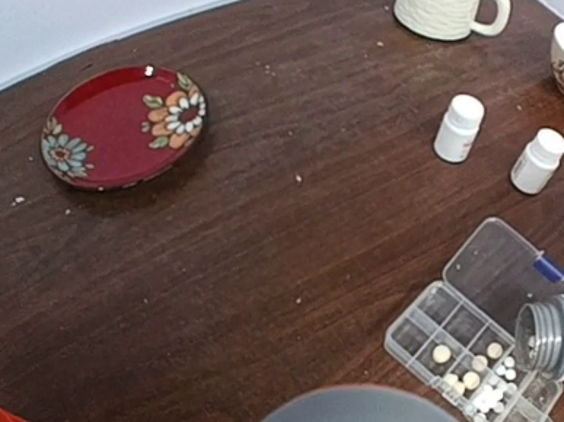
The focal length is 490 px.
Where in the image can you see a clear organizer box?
(416,332)

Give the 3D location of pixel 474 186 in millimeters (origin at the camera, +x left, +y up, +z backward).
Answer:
(-172, 23, -418)

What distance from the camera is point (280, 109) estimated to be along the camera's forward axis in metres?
0.467

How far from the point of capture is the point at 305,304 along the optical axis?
35.0 centimetres

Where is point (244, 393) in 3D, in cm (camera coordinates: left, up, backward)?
(2.7, -12.1, -31.2)

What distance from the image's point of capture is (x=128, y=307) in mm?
347

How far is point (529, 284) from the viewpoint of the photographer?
0.334m

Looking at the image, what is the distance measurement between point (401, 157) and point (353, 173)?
1.99 inches

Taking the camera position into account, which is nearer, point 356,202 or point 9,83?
point 356,202

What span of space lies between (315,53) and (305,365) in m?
0.344

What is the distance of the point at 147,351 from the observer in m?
0.328

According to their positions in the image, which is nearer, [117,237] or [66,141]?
[117,237]

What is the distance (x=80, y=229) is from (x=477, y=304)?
31.9 cm

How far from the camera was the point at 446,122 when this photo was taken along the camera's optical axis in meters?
0.410

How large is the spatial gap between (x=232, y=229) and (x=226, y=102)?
14.7cm

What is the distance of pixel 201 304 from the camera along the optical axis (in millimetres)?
350

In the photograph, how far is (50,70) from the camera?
1.668ft
